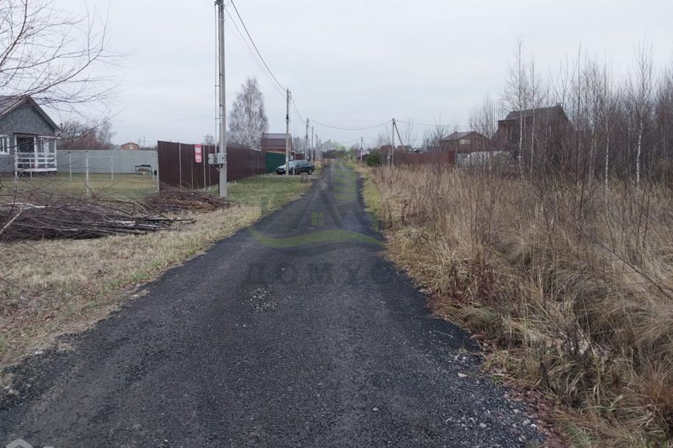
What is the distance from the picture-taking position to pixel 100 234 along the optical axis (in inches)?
375

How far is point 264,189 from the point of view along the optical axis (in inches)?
965

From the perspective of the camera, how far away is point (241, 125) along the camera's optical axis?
63.6 metres

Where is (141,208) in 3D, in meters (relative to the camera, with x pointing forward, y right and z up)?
(11.21, -4.65, 0.36)

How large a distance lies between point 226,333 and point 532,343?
9.02 feet

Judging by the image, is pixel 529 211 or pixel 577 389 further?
pixel 529 211

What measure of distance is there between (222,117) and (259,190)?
7134mm

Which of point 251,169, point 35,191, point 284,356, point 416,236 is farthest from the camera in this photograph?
point 251,169

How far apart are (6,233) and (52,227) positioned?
2.48 feet

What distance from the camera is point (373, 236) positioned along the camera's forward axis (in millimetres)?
10366

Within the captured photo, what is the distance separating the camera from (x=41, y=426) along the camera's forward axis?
2937 millimetres

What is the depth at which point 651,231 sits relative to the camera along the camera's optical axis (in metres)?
5.49

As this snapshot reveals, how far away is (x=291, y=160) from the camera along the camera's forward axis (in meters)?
49.2

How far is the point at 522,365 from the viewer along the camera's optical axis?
151 inches

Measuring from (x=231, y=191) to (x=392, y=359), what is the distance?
19311mm

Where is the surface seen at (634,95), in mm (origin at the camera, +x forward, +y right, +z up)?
(9877, 6166, 2661)

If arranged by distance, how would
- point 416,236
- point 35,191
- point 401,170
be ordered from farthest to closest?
1. point 401,170
2. point 416,236
3. point 35,191

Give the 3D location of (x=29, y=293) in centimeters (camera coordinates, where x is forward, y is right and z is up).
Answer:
(566, -371, -83)

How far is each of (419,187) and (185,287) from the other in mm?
8297

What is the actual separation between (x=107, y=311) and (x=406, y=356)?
3.23 meters

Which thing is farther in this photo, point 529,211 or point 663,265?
point 529,211

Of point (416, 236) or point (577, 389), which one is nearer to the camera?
point (577, 389)

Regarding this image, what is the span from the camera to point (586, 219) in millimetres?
6266
